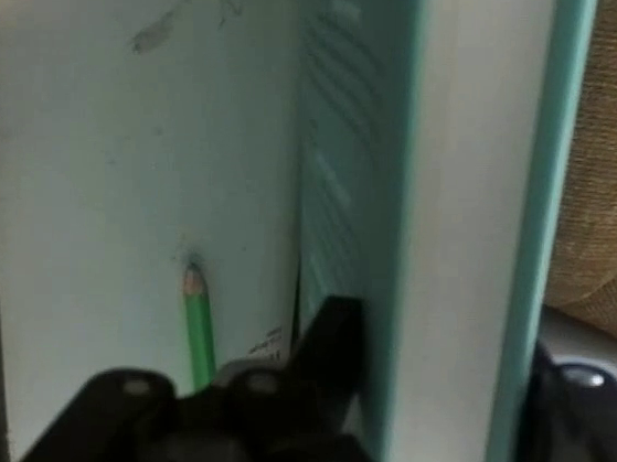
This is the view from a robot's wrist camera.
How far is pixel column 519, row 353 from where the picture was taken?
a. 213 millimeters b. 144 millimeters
b
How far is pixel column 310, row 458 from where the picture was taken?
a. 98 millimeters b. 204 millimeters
a
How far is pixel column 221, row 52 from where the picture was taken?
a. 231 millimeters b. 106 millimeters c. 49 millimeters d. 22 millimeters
a
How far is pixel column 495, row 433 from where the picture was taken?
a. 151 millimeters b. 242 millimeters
a
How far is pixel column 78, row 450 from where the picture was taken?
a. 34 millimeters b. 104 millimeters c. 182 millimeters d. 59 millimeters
b
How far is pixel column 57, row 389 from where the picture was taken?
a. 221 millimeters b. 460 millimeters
a
